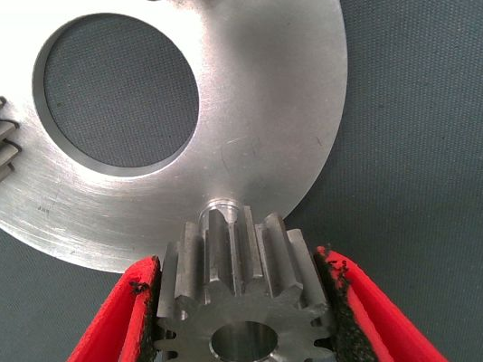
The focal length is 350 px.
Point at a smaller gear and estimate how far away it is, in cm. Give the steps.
Position in the image: (242, 310)
Edges: (160, 294), (324, 294)
Size in pixels = 324 - 160 = 164 px
Actual size ≈ 3.6 cm
Distance from the camera = focal length * actual size / size in pixels = 350 * 3.6 / 164 = 7.7 cm
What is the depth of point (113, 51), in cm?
10.4
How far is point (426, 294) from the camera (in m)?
0.15
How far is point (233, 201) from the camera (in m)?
0.12
